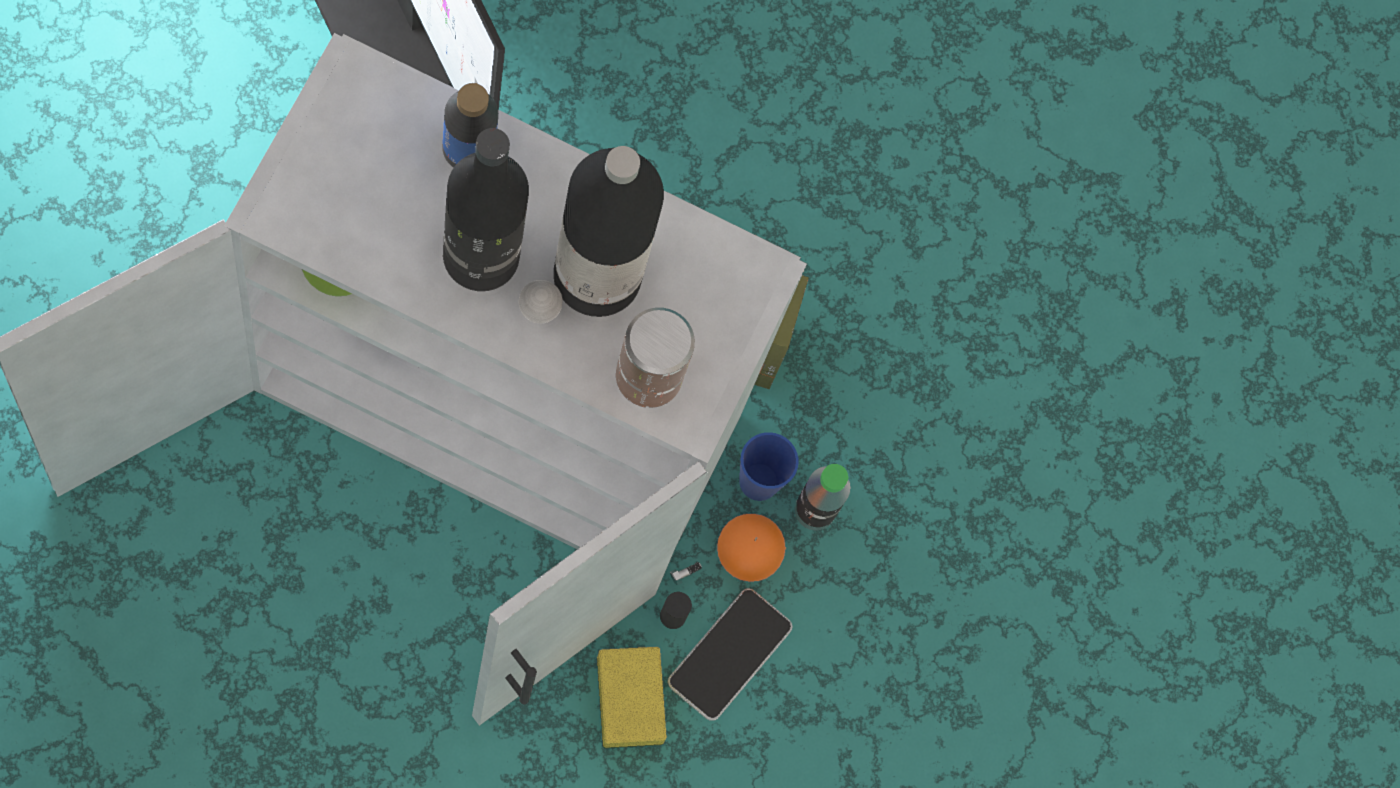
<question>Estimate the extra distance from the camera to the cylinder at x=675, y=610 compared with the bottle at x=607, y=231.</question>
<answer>~66 cm.</answer>
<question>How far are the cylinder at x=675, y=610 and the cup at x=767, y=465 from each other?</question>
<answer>~23 cm.</answer>
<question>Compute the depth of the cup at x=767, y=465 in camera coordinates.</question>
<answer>~340 cm.</answer>
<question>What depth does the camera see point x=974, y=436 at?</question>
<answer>~344 cm.</answer>
